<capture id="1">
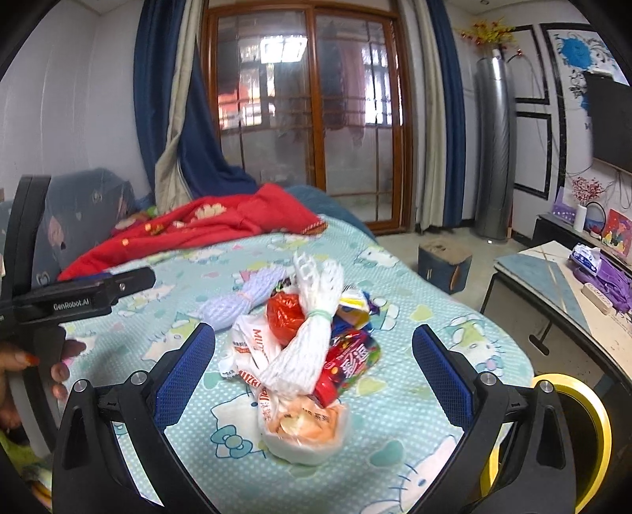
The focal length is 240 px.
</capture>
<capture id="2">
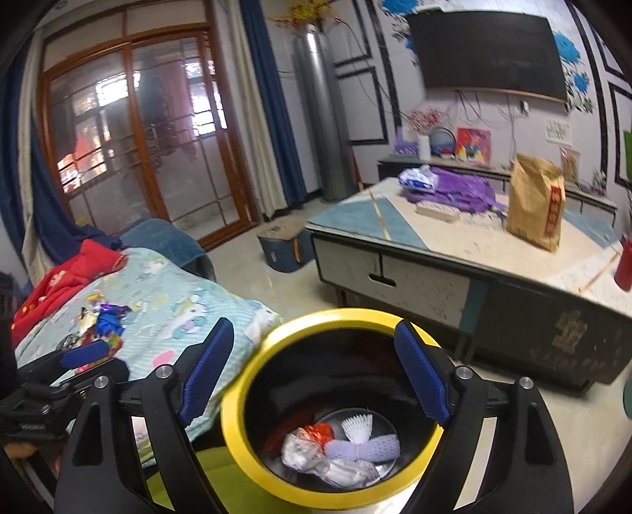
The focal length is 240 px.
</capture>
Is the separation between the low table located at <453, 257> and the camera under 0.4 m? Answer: No.
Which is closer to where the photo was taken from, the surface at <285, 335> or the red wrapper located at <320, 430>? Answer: surface at <285, 335>
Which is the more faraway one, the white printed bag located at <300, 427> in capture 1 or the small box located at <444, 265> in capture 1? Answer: small box
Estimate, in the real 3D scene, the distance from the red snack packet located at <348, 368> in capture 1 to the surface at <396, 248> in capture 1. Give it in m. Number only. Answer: 1.747
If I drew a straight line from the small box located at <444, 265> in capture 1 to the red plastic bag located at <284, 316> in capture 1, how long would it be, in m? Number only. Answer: 1.181
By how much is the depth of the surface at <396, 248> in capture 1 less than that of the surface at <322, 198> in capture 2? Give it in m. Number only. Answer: 0.689
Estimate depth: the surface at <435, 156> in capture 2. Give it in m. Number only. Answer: 1.686
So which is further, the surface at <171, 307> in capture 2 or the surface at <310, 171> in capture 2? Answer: surface at <310, 171> in capture 2
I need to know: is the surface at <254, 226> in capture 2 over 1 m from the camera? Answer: Yes.
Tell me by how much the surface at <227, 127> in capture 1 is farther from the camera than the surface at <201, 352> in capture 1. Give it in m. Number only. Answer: 1.453
